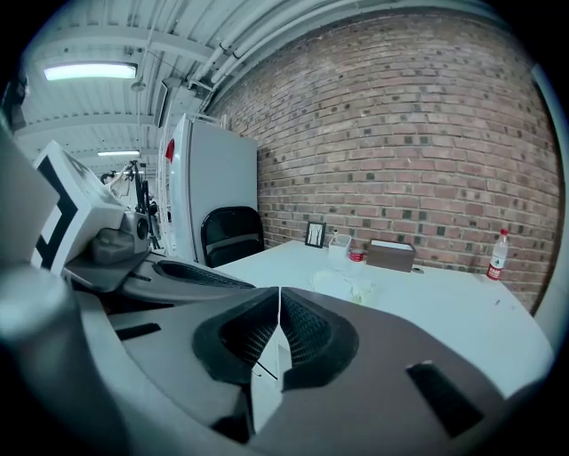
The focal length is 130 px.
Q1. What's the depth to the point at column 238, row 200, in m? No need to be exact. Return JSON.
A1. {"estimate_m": 0.88}

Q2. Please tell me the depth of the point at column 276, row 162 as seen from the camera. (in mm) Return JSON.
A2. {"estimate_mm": 931}

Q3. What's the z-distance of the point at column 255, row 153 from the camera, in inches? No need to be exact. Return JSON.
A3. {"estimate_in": 37}

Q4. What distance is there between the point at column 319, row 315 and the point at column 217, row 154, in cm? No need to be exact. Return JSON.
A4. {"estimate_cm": 91}

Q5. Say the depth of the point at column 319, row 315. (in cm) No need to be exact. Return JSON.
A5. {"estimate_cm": 6}

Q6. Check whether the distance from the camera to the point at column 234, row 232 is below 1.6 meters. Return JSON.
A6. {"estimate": true}

